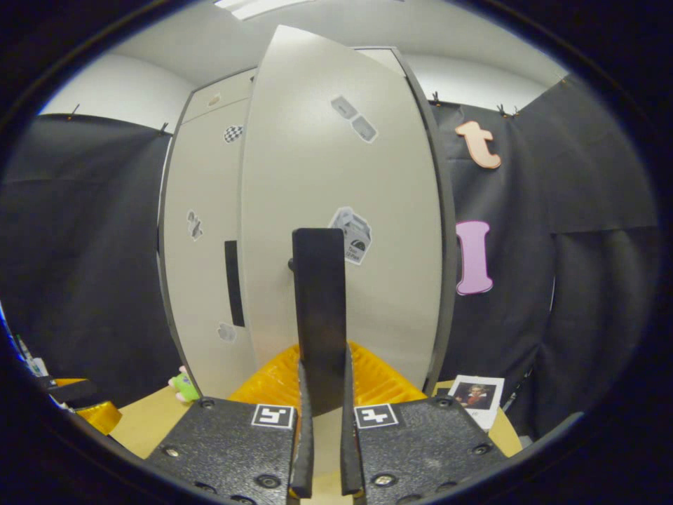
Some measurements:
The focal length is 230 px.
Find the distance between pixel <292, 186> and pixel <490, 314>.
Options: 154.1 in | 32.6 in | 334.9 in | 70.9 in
32.6 in
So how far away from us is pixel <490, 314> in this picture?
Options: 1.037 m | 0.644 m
0.644 m
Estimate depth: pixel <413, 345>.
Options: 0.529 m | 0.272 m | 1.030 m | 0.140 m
0.140 m
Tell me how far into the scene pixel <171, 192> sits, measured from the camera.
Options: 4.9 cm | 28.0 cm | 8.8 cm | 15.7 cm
15.7 cm
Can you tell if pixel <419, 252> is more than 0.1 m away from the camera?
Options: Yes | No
Yes
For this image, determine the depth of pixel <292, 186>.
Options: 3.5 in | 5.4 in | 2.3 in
5.4 in
